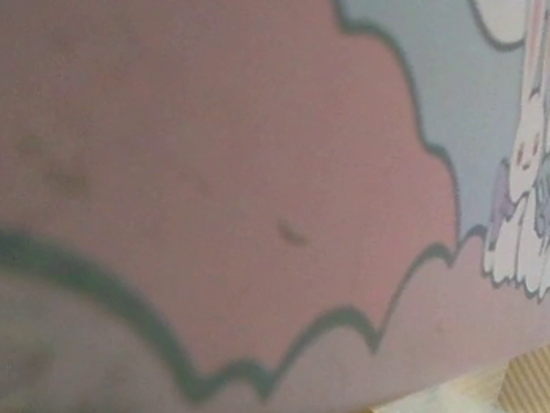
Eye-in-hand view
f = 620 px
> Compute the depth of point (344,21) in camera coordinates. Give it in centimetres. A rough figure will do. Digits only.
7
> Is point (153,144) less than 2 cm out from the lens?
No.
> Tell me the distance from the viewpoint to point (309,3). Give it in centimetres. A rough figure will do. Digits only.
6
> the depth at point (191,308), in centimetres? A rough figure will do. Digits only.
6
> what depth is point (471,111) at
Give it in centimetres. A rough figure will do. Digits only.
9
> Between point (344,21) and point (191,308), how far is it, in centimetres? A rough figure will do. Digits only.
3
